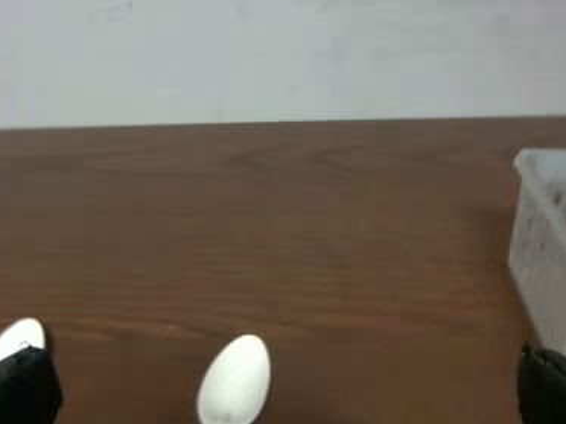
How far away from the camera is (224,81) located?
57.2 centimetres

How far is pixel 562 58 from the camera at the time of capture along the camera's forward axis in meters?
0.558

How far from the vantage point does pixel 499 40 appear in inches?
21.46

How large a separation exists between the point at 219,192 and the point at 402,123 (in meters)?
0.259

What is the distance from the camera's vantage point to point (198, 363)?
0.306 m

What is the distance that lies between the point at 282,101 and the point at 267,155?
0.288 ft

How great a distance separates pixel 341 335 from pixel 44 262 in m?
0.241

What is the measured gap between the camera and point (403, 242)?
40.4cm

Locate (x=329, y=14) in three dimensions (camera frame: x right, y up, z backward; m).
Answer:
(0.050, 0.214, -0.530)

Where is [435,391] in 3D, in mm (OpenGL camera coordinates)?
(88, -103, -286)

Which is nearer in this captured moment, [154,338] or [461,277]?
[154,338]

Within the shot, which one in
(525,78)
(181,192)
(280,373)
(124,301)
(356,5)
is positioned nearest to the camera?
(280,373)

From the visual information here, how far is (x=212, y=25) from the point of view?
0.537 m

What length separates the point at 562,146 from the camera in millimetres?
540

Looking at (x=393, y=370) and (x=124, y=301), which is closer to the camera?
(x=393, y=370)

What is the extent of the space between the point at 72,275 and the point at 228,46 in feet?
1.010

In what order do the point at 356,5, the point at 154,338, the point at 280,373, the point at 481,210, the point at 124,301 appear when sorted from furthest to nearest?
the point at 356,5
the point at 481,210
the point at 124,301
the point at 154,338
the point at 280,373

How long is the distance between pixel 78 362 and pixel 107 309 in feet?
0.152

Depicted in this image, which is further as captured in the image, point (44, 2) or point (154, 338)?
point (44, 2)

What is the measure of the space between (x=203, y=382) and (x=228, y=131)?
1.177 feet

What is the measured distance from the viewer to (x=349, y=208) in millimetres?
447

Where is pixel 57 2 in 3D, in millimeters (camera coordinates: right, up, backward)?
(-245, 227, -526)

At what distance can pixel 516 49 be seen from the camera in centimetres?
55.2
